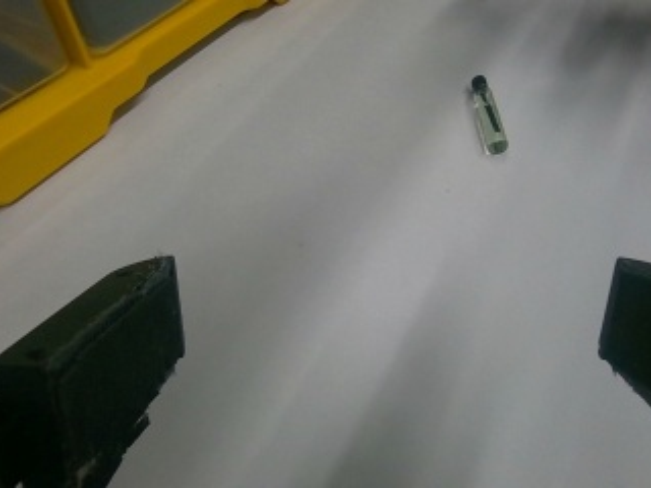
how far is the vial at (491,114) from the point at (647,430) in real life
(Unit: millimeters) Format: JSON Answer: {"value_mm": 154}
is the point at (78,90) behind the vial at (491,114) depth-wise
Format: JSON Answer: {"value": false}
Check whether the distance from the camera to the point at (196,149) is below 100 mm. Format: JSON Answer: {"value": false}
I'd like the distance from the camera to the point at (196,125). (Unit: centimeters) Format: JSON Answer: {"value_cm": 21.4}
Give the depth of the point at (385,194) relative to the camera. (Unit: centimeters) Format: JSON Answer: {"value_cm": 19.8}
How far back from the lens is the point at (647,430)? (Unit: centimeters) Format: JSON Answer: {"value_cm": 14.7}
